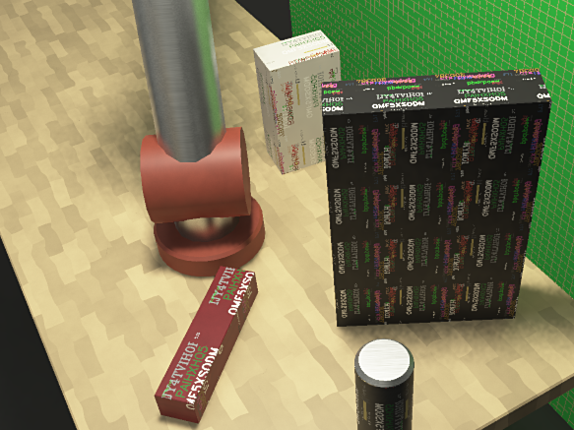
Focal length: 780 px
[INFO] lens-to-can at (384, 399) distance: 680 millimetres.
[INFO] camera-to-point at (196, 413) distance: 797 millimetres.
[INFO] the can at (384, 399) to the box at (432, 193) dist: 203 millimetres.
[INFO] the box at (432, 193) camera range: 749 millimetres.
